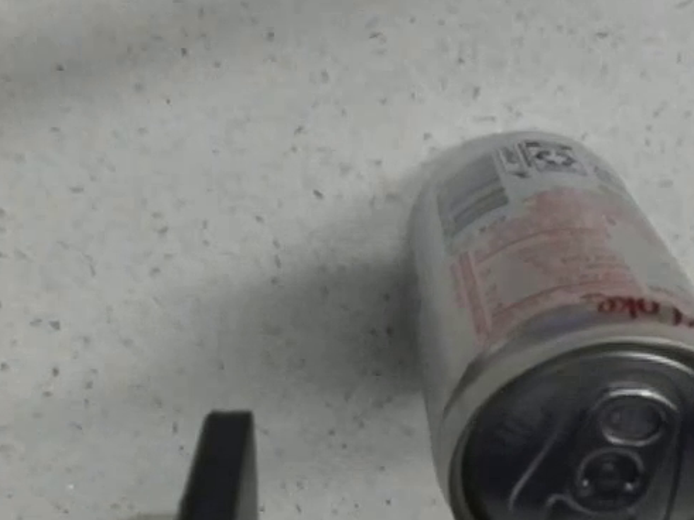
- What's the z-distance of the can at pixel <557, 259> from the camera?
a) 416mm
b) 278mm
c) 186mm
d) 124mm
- c
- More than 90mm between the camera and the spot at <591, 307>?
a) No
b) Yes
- b
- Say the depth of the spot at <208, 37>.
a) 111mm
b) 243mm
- b
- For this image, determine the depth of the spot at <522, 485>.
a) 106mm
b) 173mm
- b
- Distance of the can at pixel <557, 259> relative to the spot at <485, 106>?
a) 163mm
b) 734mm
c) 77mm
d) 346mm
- c
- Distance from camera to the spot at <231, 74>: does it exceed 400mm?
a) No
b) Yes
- a
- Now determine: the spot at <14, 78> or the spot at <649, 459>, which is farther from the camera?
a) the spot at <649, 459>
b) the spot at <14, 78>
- b
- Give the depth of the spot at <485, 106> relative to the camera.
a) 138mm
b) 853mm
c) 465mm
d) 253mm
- d
